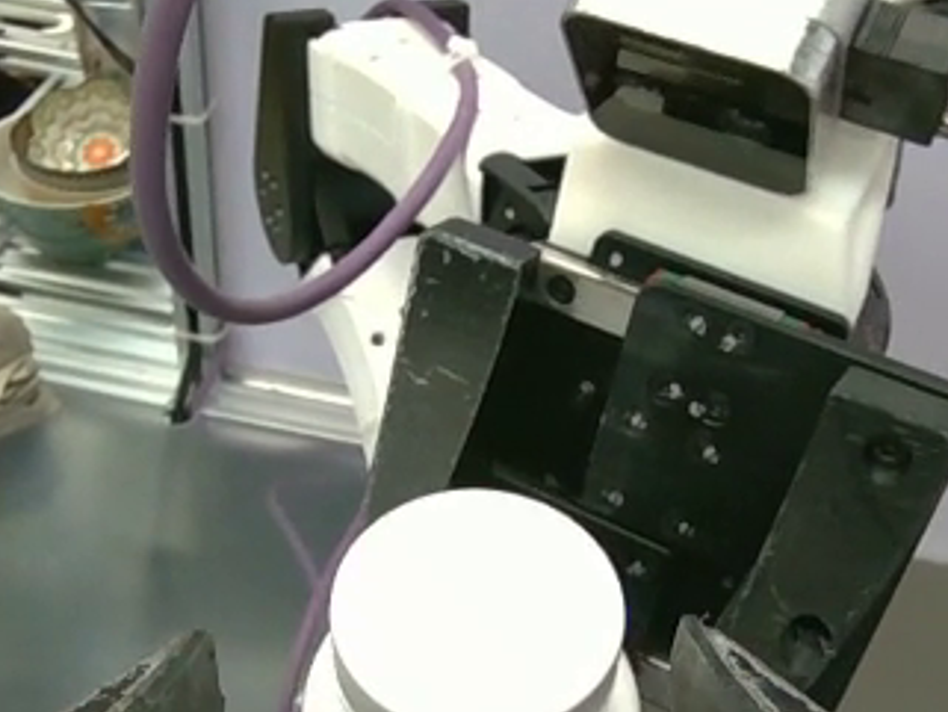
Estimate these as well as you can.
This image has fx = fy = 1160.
distance gripper fingertips→the lid seen at <474, 607>?
0.007 m.
Under 0.019 m from my fingertips to the white bottle seen at <468, 707>?
A: No
B: Yes
B
